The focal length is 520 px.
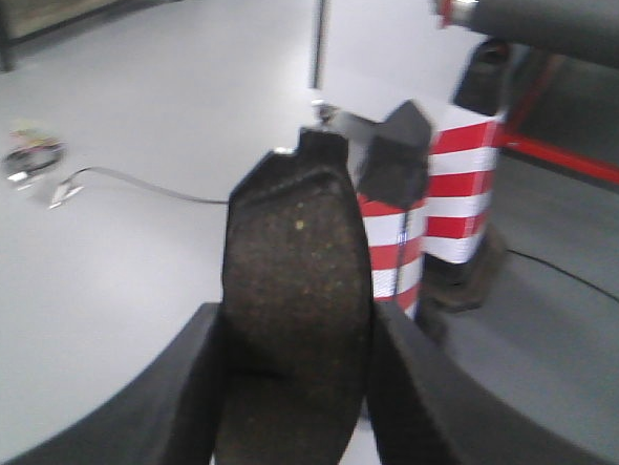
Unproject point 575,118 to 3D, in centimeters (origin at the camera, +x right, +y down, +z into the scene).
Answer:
(109.9, -47.5, 215.6)

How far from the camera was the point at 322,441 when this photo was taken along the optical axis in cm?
13.9

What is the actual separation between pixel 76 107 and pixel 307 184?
7.441ft

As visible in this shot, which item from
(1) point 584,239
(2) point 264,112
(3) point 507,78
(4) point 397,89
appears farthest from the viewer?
(2) point 264,112

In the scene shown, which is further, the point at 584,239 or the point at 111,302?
the point at 584,239

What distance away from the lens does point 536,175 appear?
1892mm

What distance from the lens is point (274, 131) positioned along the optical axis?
205.2 cm

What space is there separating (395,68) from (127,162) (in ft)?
3.32

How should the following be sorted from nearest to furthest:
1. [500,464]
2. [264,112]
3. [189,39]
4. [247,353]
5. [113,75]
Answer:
[500,464] < [247,353] < [264,112] < [113,75] < [189,39]

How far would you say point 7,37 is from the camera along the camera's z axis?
7.347 ft

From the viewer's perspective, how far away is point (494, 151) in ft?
4.12

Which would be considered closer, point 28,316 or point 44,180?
point 28,316

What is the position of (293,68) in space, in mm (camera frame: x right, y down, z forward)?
(-79, -788, 2454)

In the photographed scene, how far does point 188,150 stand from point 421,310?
1.07 m

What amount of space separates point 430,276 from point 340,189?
1398mm

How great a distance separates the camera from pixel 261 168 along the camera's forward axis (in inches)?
5.54

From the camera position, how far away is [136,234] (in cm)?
159.8

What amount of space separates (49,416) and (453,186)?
1093mm

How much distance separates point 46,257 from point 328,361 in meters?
1.59

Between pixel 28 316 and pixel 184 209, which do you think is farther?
pixel 184 209

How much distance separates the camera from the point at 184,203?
67.53 inches

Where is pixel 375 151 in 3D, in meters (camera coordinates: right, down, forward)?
(0.118, -0.145, 0.926)

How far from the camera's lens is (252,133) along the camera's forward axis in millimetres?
2032
